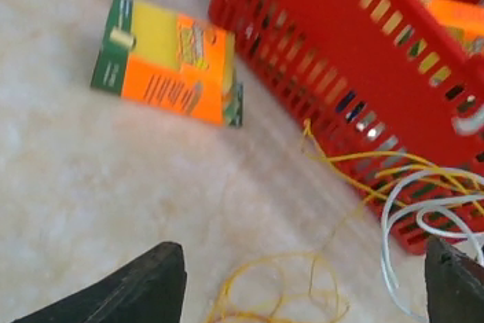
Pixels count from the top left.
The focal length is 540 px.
Compared with the orange box at (164,59), which side is the red basket at (321,15) on in the image, left or right?
Options: left | right
right
Based on the photo, is the orange box at (164,59) narrow enough to grip with fingers that open to 100 mm?
Options: No | Yes
No
